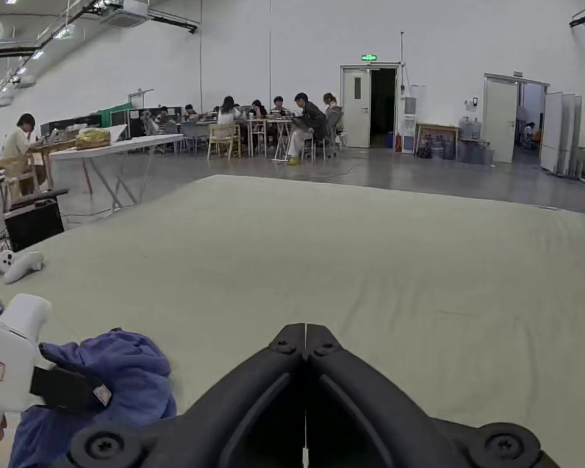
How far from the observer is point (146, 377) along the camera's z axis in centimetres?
30.3

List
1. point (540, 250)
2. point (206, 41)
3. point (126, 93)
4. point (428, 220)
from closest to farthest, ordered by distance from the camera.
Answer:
point (540, 250) < point (428, 220) < point (206, 41) < point (126, 93)

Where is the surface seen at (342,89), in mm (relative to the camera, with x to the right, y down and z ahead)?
(1237, -3627, 6611)

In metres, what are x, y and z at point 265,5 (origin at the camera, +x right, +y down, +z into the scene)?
(-0.813, -6.205, 6.298)

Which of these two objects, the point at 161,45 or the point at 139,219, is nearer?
the point at 139,219

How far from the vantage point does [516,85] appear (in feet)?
16.099

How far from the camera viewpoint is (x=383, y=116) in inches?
266.87

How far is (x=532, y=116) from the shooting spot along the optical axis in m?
5.363

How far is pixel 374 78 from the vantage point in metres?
6.401

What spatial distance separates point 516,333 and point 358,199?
31.72 inches

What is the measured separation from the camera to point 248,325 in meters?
0.465

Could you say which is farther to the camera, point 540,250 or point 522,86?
point 522,86

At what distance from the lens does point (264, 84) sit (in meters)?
7.264

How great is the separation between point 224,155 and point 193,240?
557.3cm

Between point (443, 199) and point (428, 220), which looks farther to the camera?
point (443, 199)

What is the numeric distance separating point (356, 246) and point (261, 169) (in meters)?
4.103

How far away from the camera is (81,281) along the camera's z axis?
55.9 centimetres

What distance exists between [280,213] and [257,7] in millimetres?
8269

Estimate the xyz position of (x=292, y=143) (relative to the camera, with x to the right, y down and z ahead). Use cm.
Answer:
(-0.2, -155.8, 482.7)

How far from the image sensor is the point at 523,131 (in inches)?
224.82

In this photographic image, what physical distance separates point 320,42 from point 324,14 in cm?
77.6

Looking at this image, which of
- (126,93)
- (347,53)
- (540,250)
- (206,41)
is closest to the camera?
(540,250)

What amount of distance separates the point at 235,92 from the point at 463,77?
6.173 m
